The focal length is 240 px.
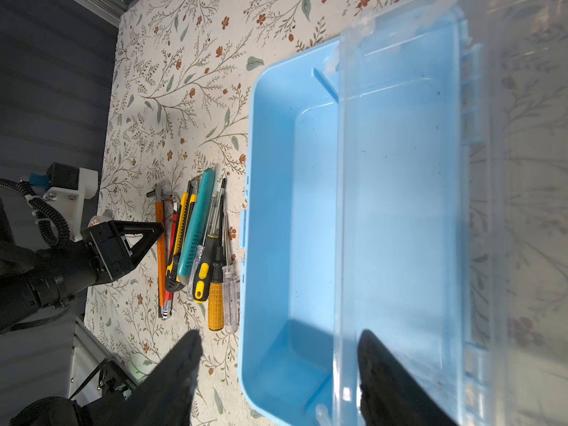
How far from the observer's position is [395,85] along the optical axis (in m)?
0.21

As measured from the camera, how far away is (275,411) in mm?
182

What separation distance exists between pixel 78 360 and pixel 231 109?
0.68m

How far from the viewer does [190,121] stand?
38.3 cm

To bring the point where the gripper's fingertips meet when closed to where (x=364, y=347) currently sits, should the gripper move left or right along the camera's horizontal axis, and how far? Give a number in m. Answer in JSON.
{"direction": "right", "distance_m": 0.032}

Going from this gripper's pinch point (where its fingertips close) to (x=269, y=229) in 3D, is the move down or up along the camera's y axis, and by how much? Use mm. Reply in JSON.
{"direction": "up", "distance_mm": 34}

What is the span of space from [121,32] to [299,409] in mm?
765

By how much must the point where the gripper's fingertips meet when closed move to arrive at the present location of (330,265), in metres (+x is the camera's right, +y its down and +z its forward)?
(0.048, -0.001, 0.140)

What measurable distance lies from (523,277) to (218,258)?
288mm

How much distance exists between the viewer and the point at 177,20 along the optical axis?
423 millimetres

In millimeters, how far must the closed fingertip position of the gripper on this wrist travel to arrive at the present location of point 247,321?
117

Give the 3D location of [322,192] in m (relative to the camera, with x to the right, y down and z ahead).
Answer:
(0.039, -0.019, 0.244)

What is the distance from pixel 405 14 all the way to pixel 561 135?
129mm

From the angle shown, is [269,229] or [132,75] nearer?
[269,229]

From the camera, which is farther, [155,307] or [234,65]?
[155,307]

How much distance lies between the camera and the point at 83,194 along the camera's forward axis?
0.959 ft

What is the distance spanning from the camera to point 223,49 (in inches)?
13.68

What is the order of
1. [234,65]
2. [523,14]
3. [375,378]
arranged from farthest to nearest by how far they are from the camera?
[234,65]
[523,14]
[375,378]

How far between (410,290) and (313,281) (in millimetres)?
87

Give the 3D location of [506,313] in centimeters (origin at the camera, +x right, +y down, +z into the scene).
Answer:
(15.2, 6.4, 16.7)

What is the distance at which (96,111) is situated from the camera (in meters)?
0.59

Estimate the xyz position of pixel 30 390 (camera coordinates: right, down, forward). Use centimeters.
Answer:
(-58.4, 38.4, 54.6)

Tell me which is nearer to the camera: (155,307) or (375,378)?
(375,378)

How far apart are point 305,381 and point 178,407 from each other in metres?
0.17

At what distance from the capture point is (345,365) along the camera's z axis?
0.432ft

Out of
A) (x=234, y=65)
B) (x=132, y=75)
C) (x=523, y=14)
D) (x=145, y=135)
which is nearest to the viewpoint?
(x=523, y=14)

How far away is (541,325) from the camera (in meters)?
0.16
